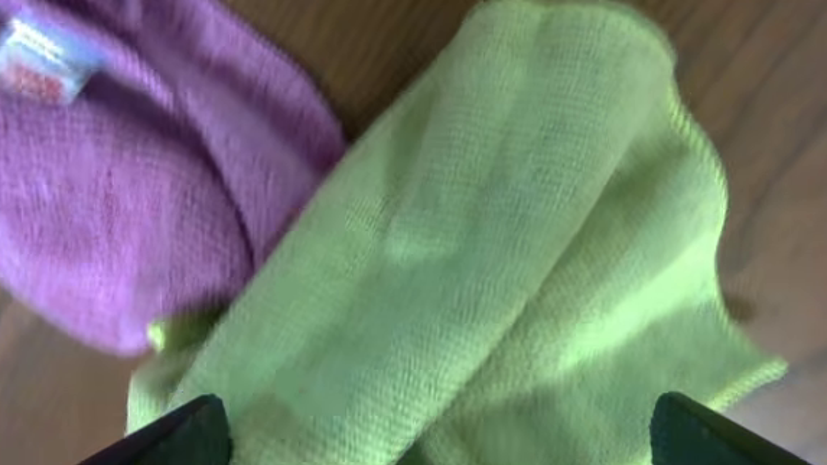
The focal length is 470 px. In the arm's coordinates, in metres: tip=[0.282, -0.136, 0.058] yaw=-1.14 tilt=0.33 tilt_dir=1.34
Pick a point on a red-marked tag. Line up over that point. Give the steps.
Red-marked tag: pixel (36, 58)
Where the gripper would land: (448, 395)
Offset right in the picture ≈ -0.125 m
Offset up in the picture ≈ 0.080 m
Picture right, in the arm's axes = (cos(yaw), sin(yaw)) = (cos(-1.14), sin(-1.14)) = (0.418, -0.909)
Picture up, in the arm's axes = (-sin(yaw), cos(yaw)) = (0.909, 0.418)
Move = offset right · picture right + offset up · picture up = -0.125 · (0.418, -0.909) + 0.080 · (0.909, 0.418) = (0.020, 0.147) m
Goal = tip + move = (0.282, -0.136) + (0.020, 0.147) = (0.302, 0.011) m
Distance to move = √(0.020² + 0.147²) = 0.148 m
Lined up already (within 0.02 m)? 0.148 ≥ 0.02, so no
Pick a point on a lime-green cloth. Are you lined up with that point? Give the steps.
Lime-green cloth: pixel (479, 260)
Where the gripper would land: (448, 395)
Offset right in the picture ≈ 0.004 m
Offset up in the picture ≈ 0.029 m
Picture right, in the arm's axes = (cos(yaw), sin(yaw)) = (cos(-1.14), sin(-1.14)) = (0.418, -0.909)
Picture up, in the arm's axes = (-sin(yaw), cos(yaw)) = (0.909, 0.418)
Move = offset right · picture right + offset up · picture up = 0.004 · (0.418, -0.909) + 0.029 · (0.909, 0.418) = (0.028, 0.008) m
Goal = tip + move = (0.282, -0.136) + (0.028, 0.008) = (0.310, -0.128) m
Distance to move = √(0.028² + 0.008²) = 0.029 m
Lined up (within 0.02 m)? 0.029 ≥ 0.02, so no
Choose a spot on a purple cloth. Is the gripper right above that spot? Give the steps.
Purple cloth: pixel (106, 172)
Where the gripper would land: (448, 395)
Offset right in the picture ≈ -0.109 m
Offset up in the picture ≈ 0.048 m
Picture right, in the arm's axes = (cos(yaw), sin(yaw)) = (cos(-1.14), sin(-1.14)) = (0.418, -0.909)
Picture up, in the arm's axes = (-sin(yaw), cos(yaw)) = (0.909, 0.418)
Move = offset right · picture right + offset up · picture up = -0.109 · (0.418, -0.909) + 0.048 · (0.909, 0.418) = (-0.002, 0.119) m
Goal = tip + move = (0.282, -0.136) + (-0.002, 0.119) = (0.280, -0.017) m
Distance to move = √((-0.002)² + 0.119²) = 0.119 m
Lined up (within 0.02 m)? 0.119 ≥ 0.02, so no
